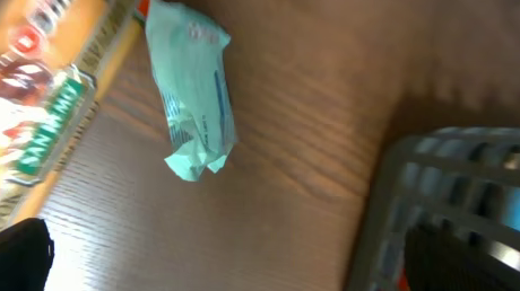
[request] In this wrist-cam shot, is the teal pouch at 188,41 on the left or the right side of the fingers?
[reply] left
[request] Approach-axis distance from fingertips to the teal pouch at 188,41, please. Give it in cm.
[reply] 16.0 centimeters
